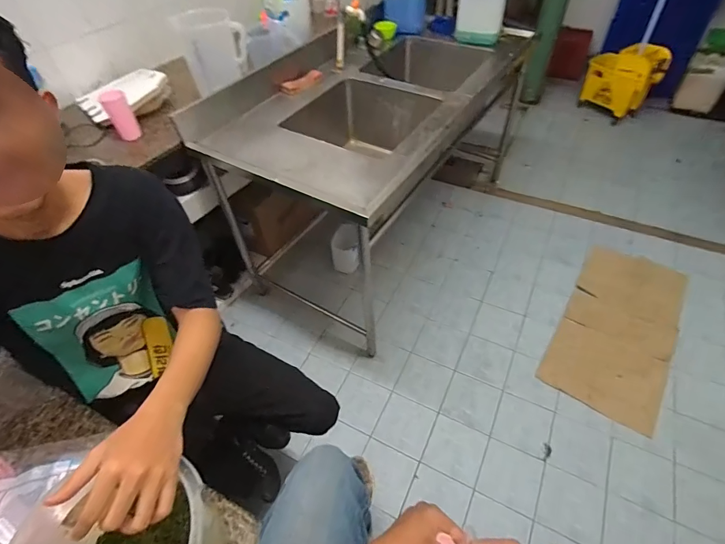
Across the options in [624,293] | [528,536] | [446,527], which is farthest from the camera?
[624,293]

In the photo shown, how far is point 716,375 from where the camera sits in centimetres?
155.5

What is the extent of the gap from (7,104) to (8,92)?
14mm

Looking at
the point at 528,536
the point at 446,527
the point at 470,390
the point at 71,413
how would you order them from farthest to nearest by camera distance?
the point at 470,390, the point at 528,536, the point at 71,413, the point at 446,527

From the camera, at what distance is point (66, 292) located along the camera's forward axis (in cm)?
65.0

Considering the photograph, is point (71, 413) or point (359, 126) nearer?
point (71, 413)

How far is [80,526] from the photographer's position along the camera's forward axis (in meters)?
0.403

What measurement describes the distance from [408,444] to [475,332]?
0.568m

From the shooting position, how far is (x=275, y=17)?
5.129ft

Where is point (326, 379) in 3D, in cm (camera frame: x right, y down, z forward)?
(-14.9, 44.3, 160.4)

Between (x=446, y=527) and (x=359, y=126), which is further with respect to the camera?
(x=359, y=126)

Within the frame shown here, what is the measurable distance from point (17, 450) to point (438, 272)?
1.628 m

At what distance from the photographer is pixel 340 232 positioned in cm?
184.1

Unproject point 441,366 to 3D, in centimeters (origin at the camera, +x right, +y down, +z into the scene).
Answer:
(32.7, 39.2, 160.5)

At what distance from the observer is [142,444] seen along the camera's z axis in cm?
43.5

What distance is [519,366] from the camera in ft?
5.258

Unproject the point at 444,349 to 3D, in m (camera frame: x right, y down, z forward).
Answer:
(0.349, 0.329, 1.662)

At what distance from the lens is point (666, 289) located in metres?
1.657

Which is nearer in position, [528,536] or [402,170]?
[402,170]

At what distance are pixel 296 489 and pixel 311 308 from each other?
125.1cm

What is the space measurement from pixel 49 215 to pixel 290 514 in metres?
0.555

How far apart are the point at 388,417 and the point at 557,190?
1.748 metres

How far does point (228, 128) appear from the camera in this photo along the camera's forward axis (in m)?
1.327
